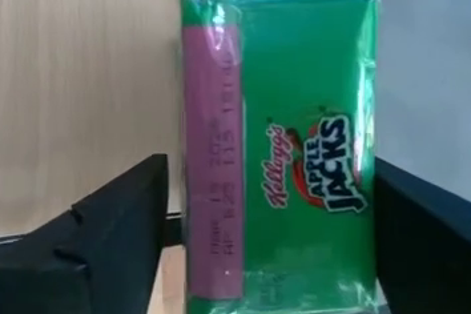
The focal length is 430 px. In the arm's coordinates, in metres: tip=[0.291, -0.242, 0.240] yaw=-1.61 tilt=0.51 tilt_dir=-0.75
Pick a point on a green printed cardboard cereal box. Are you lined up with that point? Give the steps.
Green printed cardboard cereal box: pixel (278, 47)
Where the gripper would land: (266, 169)
Offset right in the image ≈ -0.006 m (measured parallel to the ground, though from here the point appears right of the landing spot)
Offset up in the image ≈ 0.029 m
Image right, in the arm's axes = (cos(yaw), sin(yaw)) = (cos(-1.61), sin(-1.61)) = (-0.039, -0.999)
Image up, in the arm's axes = (-sin(yaw), cos(yaw)) = (0.999, -0.039)
Move = offset right * image right + offset up * image up = -0.006 * (-0.039, -0.999) + 0.029 * (0.999, -0.039) = (0.029, 0.005) m
New position = tip + move = (0.291, -0.242) + (0.029, 0.005) = (0.320, -0.237) m
Distance to move = sqrt(0.029^2 + 0.005^2) = 0.029 m
Lined up (within 0.02 m)? 0.029 >= 0.02, so no
